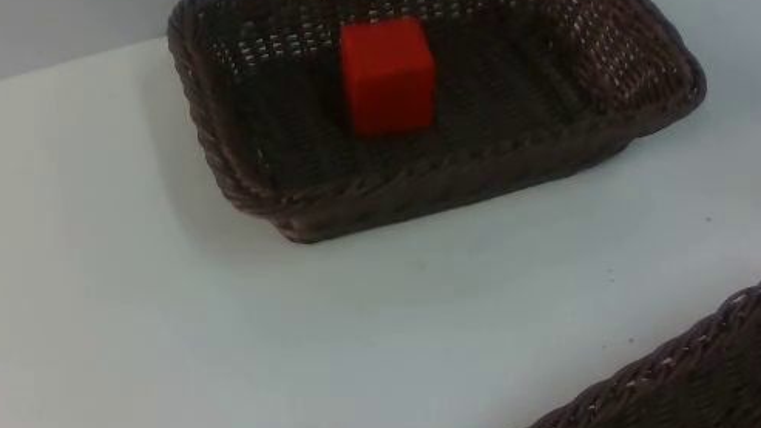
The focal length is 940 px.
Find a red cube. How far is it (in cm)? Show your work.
Pixel: (389, 70)
Endpoints: (383, 22), (396, 133)
Apparent size = √((396 − 383)² + (133 − 22)²) = 112 px
Actual size ≈ 6.8 cm
Depth = focal length × actual size / apparent size = 940 × 6.8 / 112 = 57.1 cm
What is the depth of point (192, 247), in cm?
57.1
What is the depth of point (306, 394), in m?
0.511
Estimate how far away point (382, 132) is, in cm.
59.5
